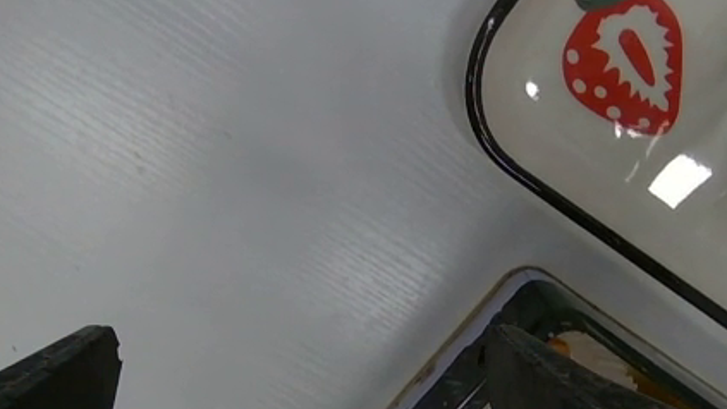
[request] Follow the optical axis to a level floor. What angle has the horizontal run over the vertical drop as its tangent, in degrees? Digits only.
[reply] 21
